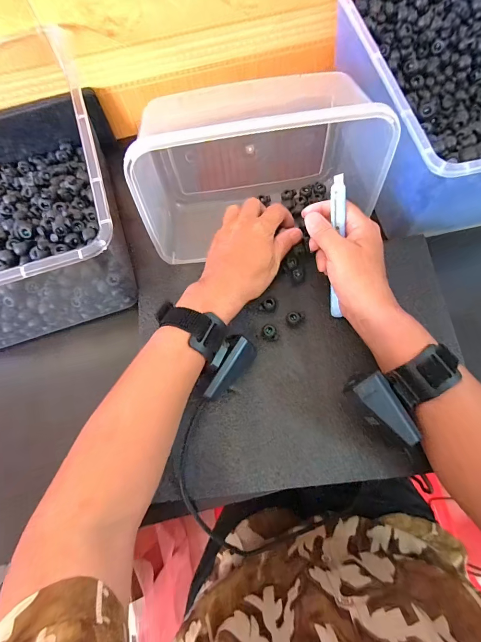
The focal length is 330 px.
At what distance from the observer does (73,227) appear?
0.34 metres

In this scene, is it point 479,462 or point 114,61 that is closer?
point 479,462

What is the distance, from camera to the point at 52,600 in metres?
0.18

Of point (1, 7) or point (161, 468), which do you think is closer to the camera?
point (161, 468)

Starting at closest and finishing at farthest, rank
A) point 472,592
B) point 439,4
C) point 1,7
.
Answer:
point 472,592 → point 1,7 → point 439,4

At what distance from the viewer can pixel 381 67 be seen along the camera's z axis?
306 mm

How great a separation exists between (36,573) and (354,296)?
0.30m

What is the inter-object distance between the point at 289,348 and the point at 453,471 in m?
0.18

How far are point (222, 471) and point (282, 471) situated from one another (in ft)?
0.19

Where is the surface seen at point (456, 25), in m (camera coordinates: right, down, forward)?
(0.244, -0.332, 0.376)

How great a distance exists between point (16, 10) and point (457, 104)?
0.48 metres

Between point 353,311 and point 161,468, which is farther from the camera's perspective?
point 353,311

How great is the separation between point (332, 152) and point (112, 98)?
29.5cm

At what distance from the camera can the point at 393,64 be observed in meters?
0.37

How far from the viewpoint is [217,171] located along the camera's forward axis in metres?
0.39

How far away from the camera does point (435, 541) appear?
40.4 centimetres

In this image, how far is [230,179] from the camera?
0.41 m

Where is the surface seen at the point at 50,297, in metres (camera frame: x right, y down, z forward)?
(-0.195, -0.024, 0.341)

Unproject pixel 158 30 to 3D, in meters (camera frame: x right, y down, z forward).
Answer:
(-0.095, -0.336, 0.386)

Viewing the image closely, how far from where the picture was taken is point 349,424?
33.0 centimetres

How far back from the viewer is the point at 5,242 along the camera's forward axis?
0.35m

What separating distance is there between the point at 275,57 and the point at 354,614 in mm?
615

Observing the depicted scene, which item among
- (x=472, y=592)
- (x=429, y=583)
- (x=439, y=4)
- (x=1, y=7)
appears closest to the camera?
(x=472, y=592)
